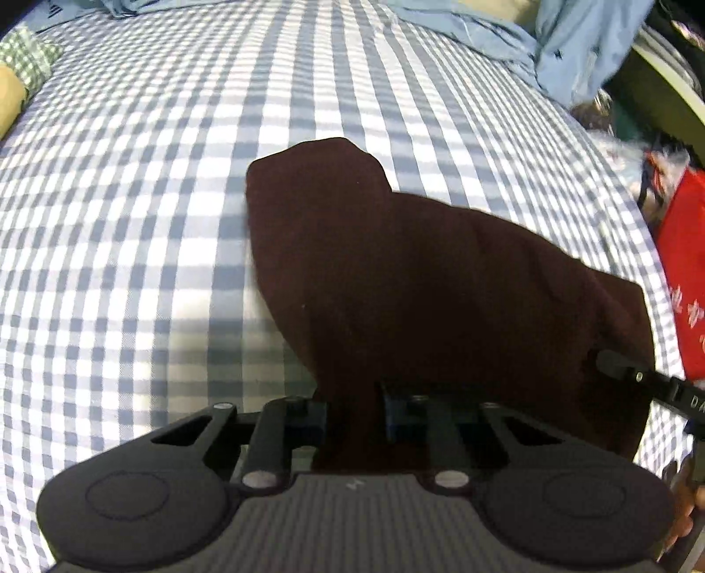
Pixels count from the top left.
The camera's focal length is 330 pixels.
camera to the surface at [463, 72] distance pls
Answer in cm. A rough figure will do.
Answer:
52 cm
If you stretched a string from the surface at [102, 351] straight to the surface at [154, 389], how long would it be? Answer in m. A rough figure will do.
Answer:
0.05 m
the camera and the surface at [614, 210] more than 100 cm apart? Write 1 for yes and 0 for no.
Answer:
0
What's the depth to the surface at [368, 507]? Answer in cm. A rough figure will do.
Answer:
5 cm
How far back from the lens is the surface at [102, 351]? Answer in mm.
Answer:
185 mm
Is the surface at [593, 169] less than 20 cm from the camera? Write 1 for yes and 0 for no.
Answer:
0
